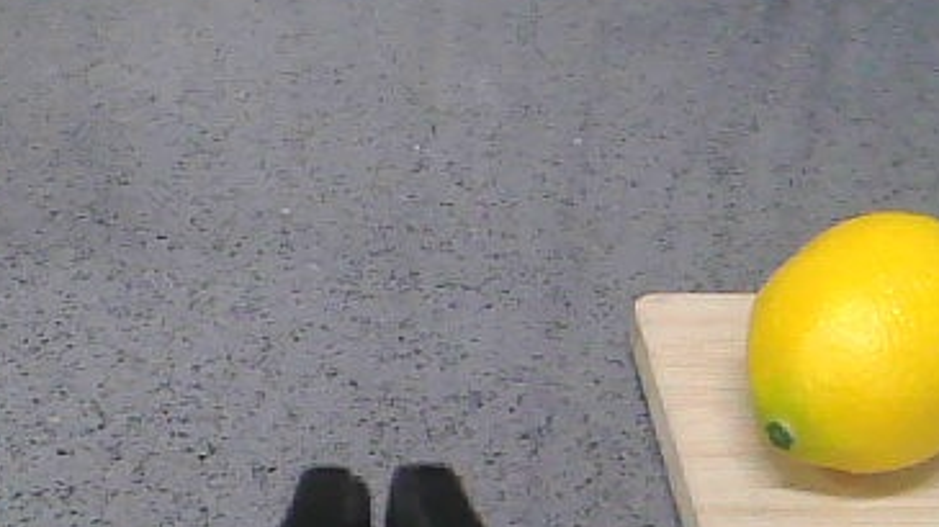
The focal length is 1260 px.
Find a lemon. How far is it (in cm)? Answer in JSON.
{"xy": [883, 332], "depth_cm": 34.3}
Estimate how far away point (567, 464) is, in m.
0.401
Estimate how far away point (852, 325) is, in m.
0.346
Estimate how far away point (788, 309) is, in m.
0.360
